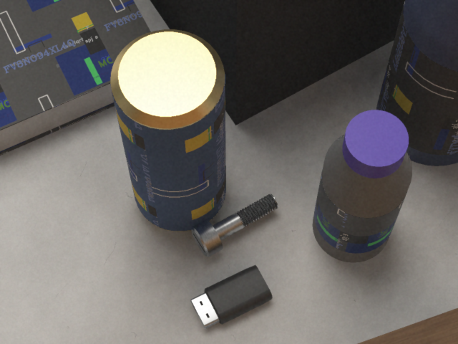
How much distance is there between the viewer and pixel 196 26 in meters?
0.57

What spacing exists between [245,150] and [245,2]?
4.93 inches

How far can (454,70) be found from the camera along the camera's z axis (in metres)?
0.49

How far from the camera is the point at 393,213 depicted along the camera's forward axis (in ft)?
1.68

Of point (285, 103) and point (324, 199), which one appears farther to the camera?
point (285, 103)

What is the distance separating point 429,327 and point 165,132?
174 millimetres

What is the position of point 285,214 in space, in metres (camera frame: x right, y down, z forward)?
(0.033, 0.024, 0.576)

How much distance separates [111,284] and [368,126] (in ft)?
0.58

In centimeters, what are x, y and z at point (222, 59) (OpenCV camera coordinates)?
(-0.3, -6.2, 55.5)

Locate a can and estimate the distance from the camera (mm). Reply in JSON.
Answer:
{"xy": [172, 126], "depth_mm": 453}

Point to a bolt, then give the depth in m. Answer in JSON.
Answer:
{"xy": [230, 225], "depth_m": 0.558}

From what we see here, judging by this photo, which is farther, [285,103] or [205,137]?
[285,103]

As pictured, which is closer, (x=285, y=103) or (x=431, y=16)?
(x=431, y=16)

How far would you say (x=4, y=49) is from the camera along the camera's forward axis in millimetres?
591

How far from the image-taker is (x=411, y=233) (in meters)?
0.57

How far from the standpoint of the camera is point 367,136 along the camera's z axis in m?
0.47

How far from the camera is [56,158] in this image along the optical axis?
1.942ft

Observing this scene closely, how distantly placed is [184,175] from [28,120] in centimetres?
12.6

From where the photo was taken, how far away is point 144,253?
1.859 ft
